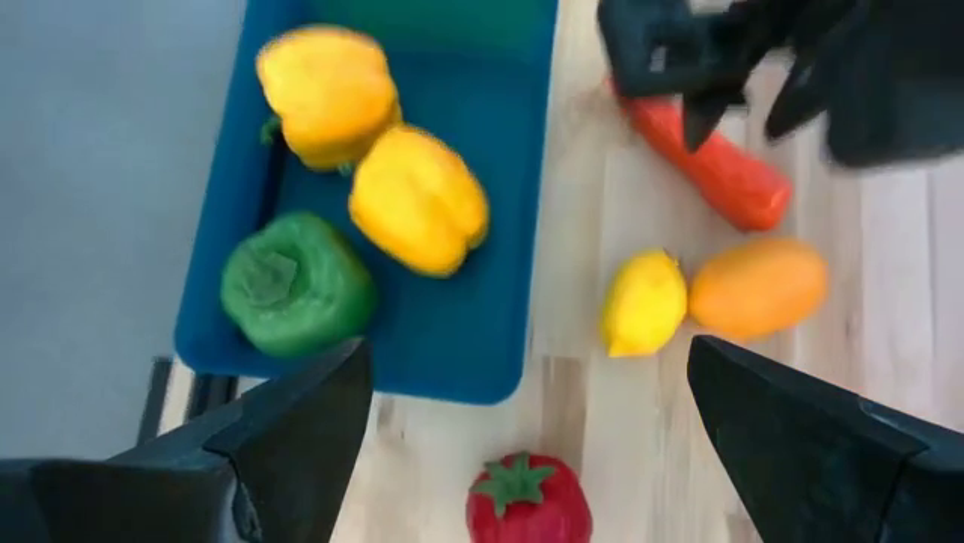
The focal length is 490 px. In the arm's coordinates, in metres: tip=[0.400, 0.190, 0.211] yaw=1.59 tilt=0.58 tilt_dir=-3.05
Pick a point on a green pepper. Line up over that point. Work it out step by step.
Green pepper: at (294, 284)
Where the gripper would land: (521, 379)
Error right in the picture ≈ -0.115 m
Error up in the picture ≈ 0.047 m
Picture right, in the arm's axes = (cos(yaw), sin(yaw)) = (cos(1.59), sin(1.59)) = (-0.019, 1.000)
Picture up, in the arm's axes = (-sin(yaw), cos(yaw)) = (-1.000, -0.019)
Move = error right × picture right + error up × picture up = -0.115 × (-0.019, 1.000) + 0.047 × (-1.000, -0.019) = (-0.045, -0.116) m
Target = tip + move = (0.400, 0.190) + (-0.045, -0.116) = (0.355, 0.074) m
Length of the move = √((-0.045)² + (-0.116)²) = 0.124 m
Lined up before the move (within 0.02 m)? 0.124 ≥ 0.02, so no
